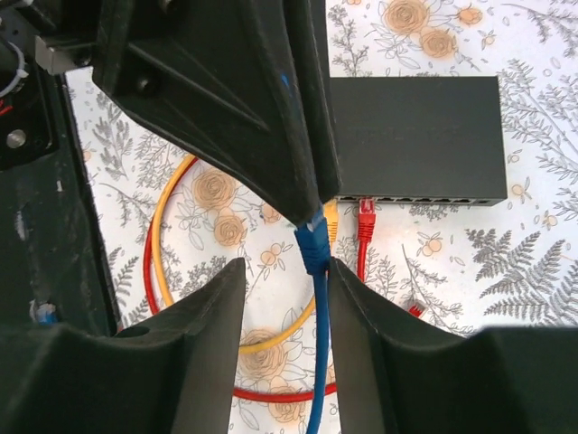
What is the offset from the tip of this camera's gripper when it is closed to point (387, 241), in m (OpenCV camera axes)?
(0.081, -0.002, 0.139)

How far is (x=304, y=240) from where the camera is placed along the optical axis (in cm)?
14.3

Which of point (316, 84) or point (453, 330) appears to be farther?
point (453, 330)

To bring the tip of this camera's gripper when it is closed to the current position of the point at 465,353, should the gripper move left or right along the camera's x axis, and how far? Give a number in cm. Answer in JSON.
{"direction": "right", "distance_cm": 2.0}

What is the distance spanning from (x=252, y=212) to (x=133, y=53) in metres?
0.21

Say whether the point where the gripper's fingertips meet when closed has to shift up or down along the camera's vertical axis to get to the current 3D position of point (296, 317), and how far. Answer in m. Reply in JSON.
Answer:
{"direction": "down", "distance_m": 0.059}

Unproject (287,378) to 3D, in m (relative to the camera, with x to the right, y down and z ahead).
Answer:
(-0.001, 0.124, 0.278)

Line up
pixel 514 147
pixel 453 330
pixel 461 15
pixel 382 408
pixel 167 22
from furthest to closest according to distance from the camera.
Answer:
1. pixel 461 15
2. pixel 514 147
3. pixel 453 330
4. pixel 167 22
5. pixel 382 408

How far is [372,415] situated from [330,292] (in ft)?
0.20

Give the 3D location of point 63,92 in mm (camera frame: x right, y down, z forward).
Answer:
(-232, -132, 361)

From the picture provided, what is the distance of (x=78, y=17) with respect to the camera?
107 mm

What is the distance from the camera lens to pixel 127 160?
0.34 meters

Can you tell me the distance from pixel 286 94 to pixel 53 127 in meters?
0.35

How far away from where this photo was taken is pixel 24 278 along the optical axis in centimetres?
32.8

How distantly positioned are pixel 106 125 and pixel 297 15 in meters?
0.30

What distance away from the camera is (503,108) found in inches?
11.64

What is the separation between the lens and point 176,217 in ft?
1.04

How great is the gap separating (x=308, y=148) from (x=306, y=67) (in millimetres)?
26

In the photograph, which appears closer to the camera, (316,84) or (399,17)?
(316,84)

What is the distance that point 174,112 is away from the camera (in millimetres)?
124

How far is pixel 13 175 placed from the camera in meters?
0.35

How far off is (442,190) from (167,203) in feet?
0.76

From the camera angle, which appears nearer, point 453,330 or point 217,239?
point 453,330

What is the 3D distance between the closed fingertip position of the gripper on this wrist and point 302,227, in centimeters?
2.1

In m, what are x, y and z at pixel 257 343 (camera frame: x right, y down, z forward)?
(-0.026, 0.099, 0.287)

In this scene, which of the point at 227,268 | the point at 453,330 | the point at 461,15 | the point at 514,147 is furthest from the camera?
the point at 461,15

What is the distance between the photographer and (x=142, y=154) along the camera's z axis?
0.34 meters
